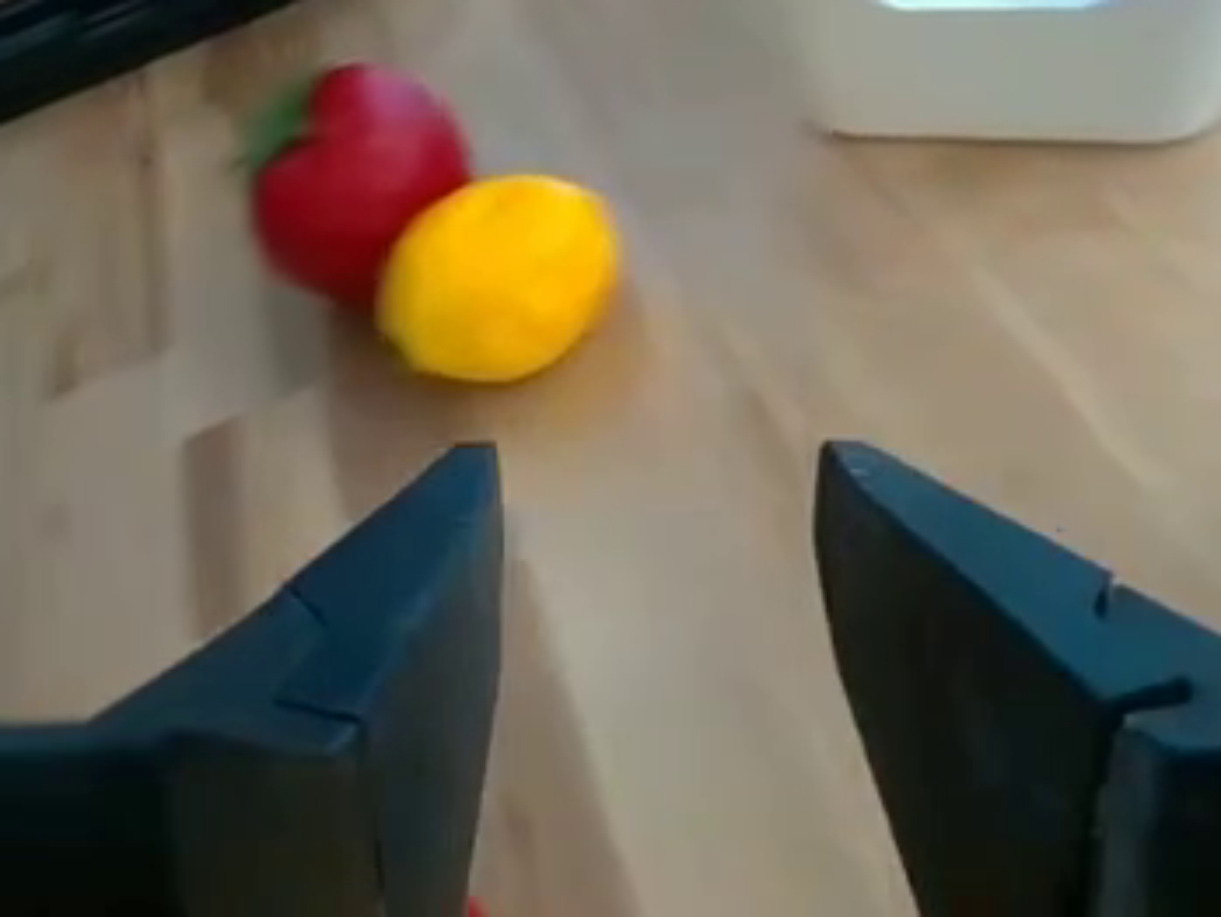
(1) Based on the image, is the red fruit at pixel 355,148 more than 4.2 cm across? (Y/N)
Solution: Y
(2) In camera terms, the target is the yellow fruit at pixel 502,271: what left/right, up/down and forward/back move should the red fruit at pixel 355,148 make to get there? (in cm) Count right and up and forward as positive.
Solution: (4.2, -3.4, -2.1)
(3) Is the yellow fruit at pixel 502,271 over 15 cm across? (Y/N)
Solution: N
